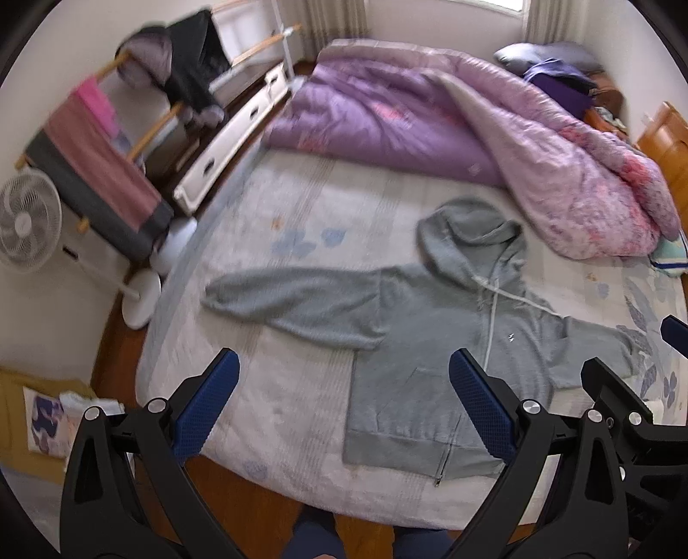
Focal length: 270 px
1. what is distance of point (489, 154) to the camera
[A] 0.62 metres
[B] 0.38 metres
[A] 0.62 metres
2. Between point (390, 385) and point (489, 154), how far is it?
[A] 0.09 metres
[B] 0.17 metres
[C] 0.34 metres
[D] 0.67 metres
[D] 0.67 metres
3. How far does the camera sit from point (338, 118)?
[A] 0.41 metres
[B] 0.72 metres
[C] 1.27 metres
[B] 0.72 metres
